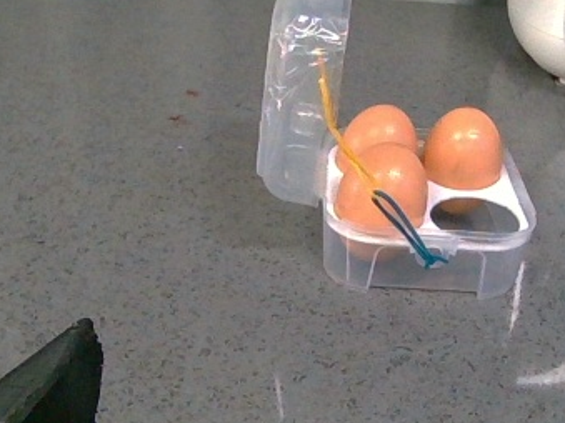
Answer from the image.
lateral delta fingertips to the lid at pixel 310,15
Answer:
0.9 centimeters to the left
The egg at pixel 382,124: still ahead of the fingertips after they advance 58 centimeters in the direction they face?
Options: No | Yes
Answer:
No
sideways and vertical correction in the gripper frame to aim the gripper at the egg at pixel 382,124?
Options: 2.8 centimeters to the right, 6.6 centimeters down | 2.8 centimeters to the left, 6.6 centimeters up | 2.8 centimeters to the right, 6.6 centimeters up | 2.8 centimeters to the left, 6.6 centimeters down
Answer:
2.8 centimeters to the right, 6.6 centimeters down
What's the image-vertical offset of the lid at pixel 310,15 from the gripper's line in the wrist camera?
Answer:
0.3 centimeters up
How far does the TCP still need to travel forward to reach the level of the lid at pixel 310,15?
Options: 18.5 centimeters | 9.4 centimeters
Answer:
18.5 centimeters
